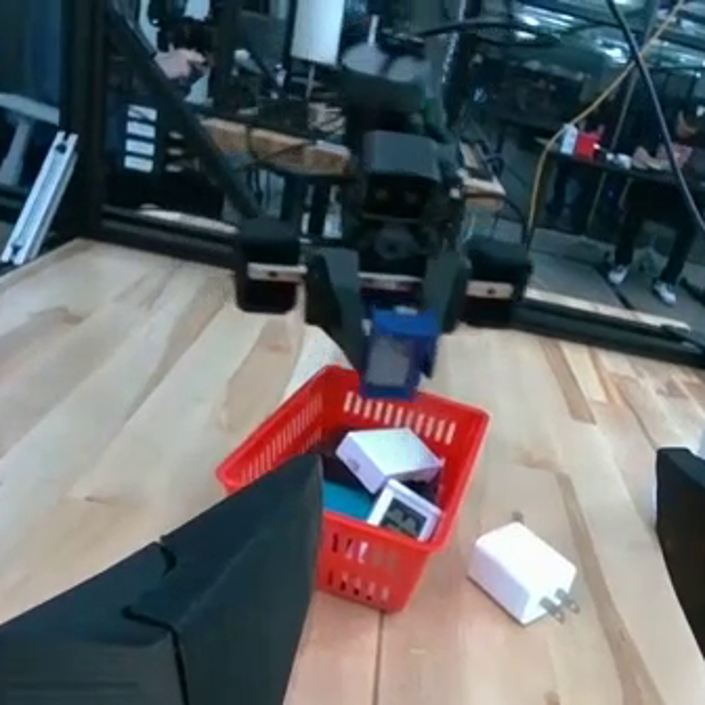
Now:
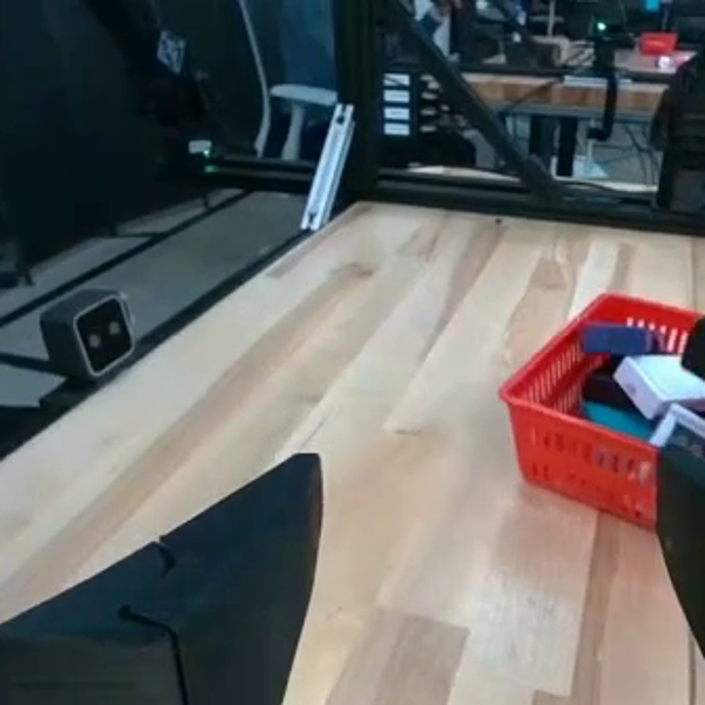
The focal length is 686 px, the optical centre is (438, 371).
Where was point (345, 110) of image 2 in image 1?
[67, 138]
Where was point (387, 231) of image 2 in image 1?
[105, 275]
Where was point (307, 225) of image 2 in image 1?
[9, 258]
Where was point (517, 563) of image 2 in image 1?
hidden
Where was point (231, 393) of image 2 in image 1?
out of view
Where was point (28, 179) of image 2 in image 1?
out of view
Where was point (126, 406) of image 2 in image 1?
out of view
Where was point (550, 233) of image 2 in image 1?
hidden
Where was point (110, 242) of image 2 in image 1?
out of view
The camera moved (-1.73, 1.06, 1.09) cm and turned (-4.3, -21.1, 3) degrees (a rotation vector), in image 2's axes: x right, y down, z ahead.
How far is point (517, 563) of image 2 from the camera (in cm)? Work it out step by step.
Same point in image 1: hidden, so can't triangulate
Depth by eye ≈ 31.5 cm
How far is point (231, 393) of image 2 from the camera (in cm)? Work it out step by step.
Same point in image 1: out of view, so can't triangulate
Depth by eye ≈ 43.5 cm
